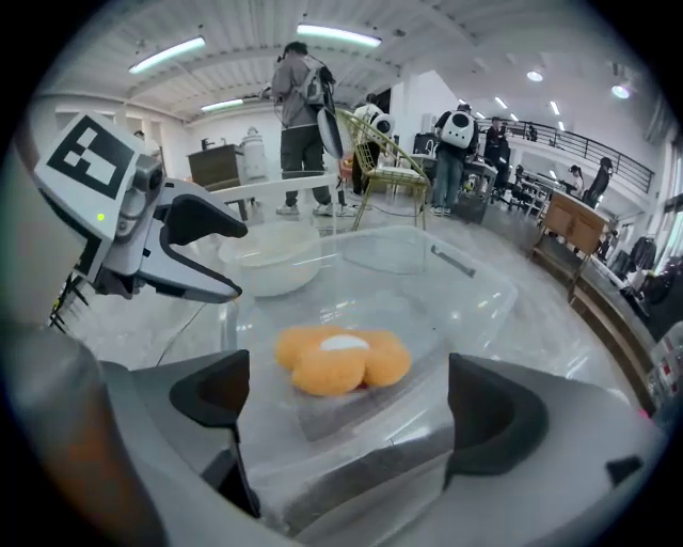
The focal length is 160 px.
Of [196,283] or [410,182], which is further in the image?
[410,182]

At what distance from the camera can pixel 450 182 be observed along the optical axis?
5.399 feet

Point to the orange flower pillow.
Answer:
(338, 360)

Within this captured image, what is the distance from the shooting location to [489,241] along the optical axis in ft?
4.504

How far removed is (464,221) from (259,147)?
95.69 inches

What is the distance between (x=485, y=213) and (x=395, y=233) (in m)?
2.298

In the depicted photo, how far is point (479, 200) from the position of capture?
1748 mm

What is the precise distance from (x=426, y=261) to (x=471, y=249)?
1018mm

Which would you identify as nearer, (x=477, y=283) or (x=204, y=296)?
(x=204, y=296)

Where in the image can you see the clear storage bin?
[459, 267]

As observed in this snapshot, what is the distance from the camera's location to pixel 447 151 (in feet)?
4.551

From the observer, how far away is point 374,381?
0.261m

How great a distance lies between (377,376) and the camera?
260 millimetres

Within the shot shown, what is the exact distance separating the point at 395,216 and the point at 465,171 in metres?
1.209

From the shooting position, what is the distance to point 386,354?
0.957 feet

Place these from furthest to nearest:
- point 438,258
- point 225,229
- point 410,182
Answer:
point 410,182 → point 438,258 → point 225,229

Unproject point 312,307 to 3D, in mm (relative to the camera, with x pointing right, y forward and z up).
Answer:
(-122, 560, -114)

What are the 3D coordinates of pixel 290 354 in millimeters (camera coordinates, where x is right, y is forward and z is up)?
(-130, 342, -184)

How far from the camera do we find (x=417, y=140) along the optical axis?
2.523 meters
